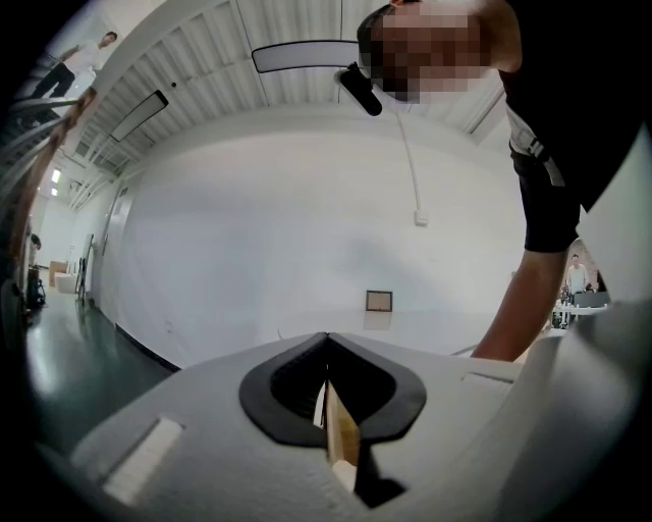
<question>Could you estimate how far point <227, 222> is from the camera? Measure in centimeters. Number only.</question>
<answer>102</answer>
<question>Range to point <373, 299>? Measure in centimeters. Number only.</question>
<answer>89</answer>
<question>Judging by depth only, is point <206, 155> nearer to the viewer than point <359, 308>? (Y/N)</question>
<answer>N</answer>
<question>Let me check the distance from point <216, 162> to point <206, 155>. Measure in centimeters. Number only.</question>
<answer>26</answer>
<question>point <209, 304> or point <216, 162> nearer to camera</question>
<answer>point <209, 304></answer>
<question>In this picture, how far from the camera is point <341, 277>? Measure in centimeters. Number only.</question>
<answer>92</answer>
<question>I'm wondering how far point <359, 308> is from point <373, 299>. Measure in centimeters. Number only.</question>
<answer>10</answer>
